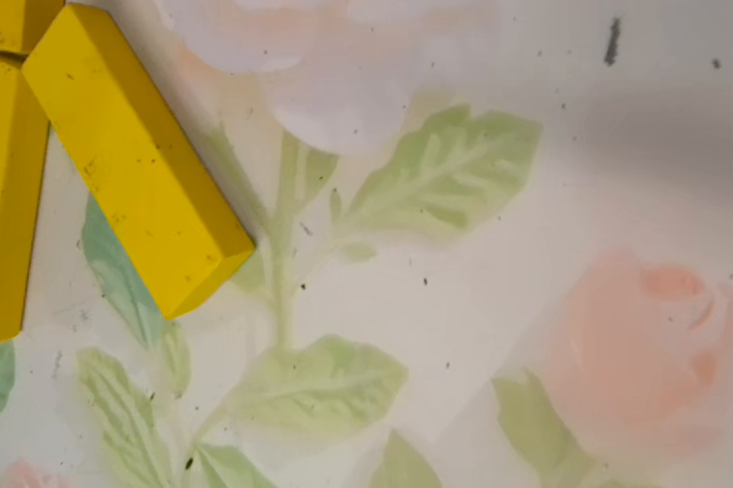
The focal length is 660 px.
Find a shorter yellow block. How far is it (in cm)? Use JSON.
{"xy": [159, 199], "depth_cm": 19.2}
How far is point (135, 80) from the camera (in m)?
0.20
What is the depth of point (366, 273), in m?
0.18
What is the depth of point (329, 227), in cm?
18.9
